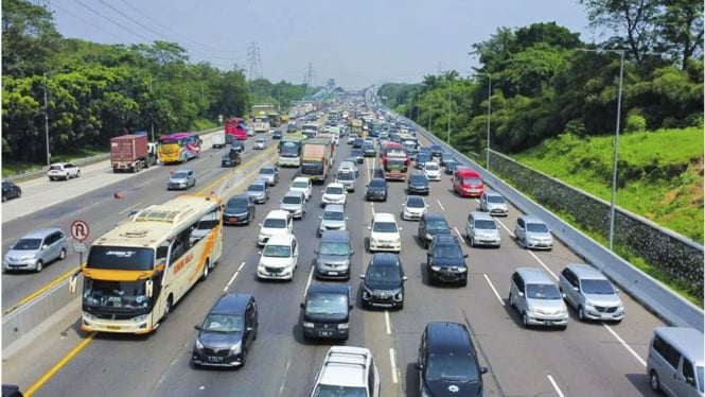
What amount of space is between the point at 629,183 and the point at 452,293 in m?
20.9

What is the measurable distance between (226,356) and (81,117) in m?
62.6

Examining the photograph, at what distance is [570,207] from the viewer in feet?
144

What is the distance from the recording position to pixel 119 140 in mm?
63406

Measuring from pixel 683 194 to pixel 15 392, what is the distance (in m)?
34.4

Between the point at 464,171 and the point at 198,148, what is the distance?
36.4 metres

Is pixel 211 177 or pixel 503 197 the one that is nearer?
pixel 503 197

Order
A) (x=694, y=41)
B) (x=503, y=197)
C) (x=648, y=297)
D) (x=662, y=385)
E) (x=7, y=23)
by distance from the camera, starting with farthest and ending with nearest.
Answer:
(x=7, y=23) > (x=694, y=41) > (x=503, y=197) > (x=648, y=297) > (x=662, y=385)

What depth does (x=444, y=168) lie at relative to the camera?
6912cm

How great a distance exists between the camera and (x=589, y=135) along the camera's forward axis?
6100 centimetres

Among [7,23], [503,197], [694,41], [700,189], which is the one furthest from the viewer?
[7,23]

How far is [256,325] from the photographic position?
21.4m

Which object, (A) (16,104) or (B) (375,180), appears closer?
(B) (375,180)

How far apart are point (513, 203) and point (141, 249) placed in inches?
1319

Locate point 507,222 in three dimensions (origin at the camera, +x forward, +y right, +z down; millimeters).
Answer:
(43156, 9589, 1478)

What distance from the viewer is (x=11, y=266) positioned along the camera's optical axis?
29.0m

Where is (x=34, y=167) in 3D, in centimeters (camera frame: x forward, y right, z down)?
(6744, -3079, -303)

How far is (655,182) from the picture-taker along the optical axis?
41344 mm

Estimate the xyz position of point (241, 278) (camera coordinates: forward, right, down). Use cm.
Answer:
(2894, -462, 333)

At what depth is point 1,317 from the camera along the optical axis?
19.2 m

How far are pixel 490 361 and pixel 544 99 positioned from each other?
5918 centimetres

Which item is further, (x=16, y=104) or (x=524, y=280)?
(x=16, y=104)

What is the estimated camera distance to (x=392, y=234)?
34188 mm
